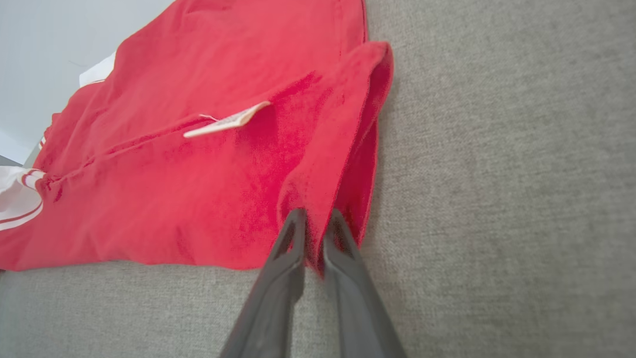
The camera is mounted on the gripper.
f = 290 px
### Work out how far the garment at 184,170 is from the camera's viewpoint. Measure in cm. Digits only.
17

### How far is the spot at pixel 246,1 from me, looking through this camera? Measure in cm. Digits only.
23

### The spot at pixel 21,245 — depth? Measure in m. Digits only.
0.23

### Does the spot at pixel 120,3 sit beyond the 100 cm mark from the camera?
No.

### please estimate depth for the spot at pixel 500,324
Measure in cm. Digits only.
7

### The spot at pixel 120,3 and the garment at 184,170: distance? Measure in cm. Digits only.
57

